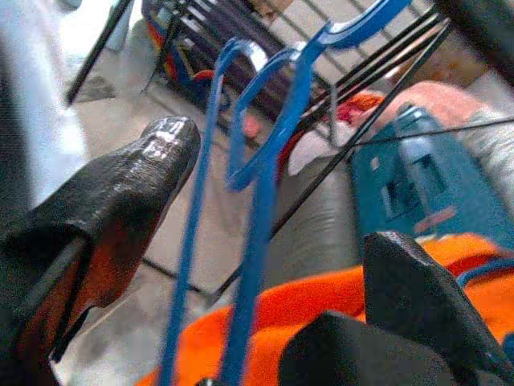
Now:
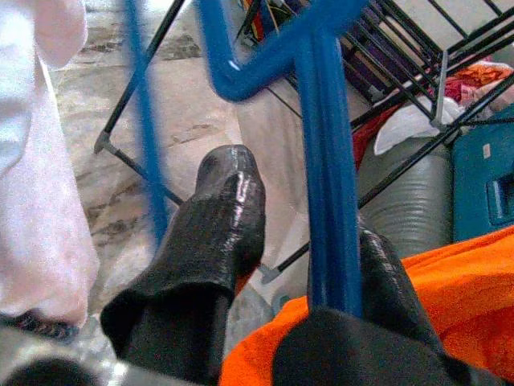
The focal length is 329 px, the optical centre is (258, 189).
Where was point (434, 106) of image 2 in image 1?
[330, 131]
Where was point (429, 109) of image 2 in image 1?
[327, 134]
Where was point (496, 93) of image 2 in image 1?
[376, 115]
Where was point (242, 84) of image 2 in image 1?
moved
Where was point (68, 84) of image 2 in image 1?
out of view
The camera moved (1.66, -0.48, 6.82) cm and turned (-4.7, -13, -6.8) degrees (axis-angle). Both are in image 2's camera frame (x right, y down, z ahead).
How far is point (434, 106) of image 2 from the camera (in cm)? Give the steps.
Match in image 1: (330, 131)
Lens distortion: small
Corrected for the turn = (330, 131) rotated by (4.7, 13, 6.8) degrees = (425, 111)
Shift in x = 425 − 434 = -9 px, too small to triangulate
Estimated depth ≈ 72.4 cm
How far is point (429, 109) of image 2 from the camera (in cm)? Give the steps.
Match in image 1: (327, 134)
Lens distortion: small
Corrected for the turn = (327, 134) rotated by (4.7, 13, 6.8) degrees = (421, 114)
Shift in x = 421 − 429 = -8 px, too small to triangulate
Estimated depth ≈ 76.8 cm
